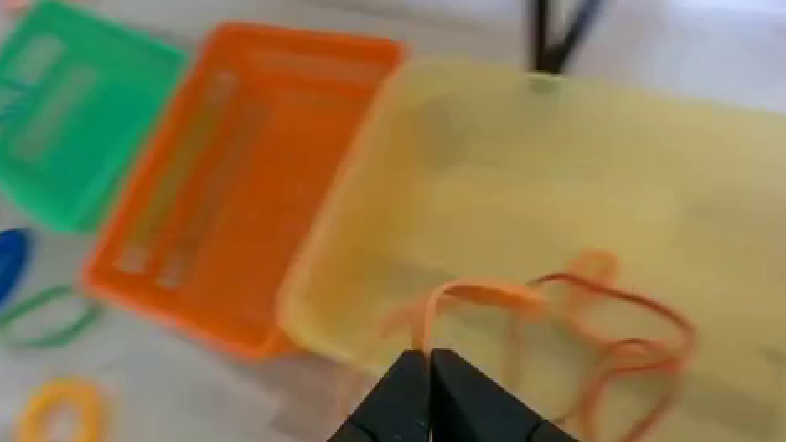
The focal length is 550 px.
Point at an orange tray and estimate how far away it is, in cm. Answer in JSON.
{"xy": [225, 191], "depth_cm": 30.5}
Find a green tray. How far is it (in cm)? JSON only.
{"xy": [46, 126], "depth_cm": 36.6}
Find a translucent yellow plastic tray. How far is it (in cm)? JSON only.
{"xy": [518, 168], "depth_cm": 26.5}
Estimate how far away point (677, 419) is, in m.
0.212
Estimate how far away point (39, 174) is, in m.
0.365
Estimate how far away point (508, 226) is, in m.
0.258
